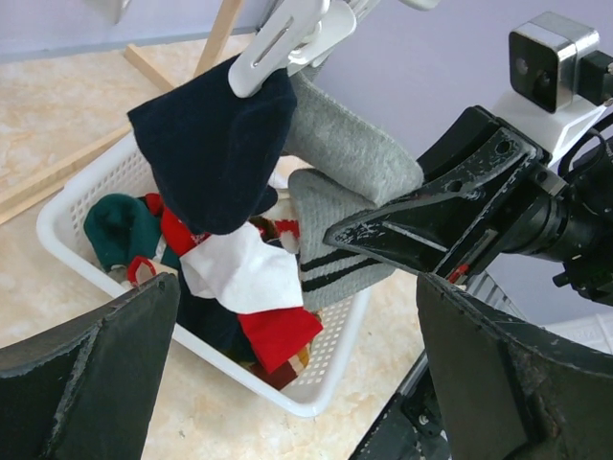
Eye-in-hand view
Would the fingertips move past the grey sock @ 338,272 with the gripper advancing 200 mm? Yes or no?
yes

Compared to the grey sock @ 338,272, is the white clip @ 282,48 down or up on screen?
up

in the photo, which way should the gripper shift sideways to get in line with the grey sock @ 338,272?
right

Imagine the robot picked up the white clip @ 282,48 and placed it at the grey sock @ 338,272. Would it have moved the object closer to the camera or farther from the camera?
farther

